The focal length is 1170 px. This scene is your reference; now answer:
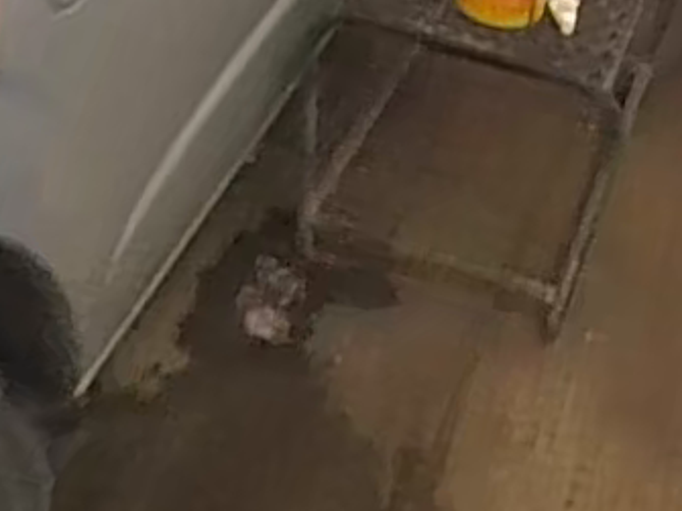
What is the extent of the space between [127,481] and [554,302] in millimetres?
681

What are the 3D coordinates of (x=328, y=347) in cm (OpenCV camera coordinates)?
(-1.7, 13.9, 181.3)

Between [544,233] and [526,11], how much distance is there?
586 mm

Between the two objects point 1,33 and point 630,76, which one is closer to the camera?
point 1,33

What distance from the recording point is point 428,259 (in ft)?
6.065

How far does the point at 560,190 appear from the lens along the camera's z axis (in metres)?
2.041

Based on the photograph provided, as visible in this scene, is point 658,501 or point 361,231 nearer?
point 658,501

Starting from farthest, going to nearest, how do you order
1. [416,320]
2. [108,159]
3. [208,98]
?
1. [416,320]
2. [208,98]
3. [108,159]

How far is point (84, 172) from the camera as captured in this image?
3.913 ft

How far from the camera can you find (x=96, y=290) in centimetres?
130.6

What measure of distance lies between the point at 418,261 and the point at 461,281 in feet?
0.248

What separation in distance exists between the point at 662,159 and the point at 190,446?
38.43 inches

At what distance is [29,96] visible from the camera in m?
1.046

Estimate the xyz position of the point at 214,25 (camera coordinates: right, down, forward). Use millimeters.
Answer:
(-147, -271, 1395)

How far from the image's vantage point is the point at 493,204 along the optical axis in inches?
79.59

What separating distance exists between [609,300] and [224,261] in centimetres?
63.8

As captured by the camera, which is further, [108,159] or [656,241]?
[656,241]

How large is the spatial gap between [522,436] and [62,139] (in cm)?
85.3

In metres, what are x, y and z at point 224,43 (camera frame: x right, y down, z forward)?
(-0.140, -0.257, 1.439)

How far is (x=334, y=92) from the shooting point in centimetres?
203.9

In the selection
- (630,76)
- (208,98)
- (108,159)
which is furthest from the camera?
(630,76)

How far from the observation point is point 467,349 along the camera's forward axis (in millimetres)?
1785

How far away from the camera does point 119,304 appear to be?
140.6 cm
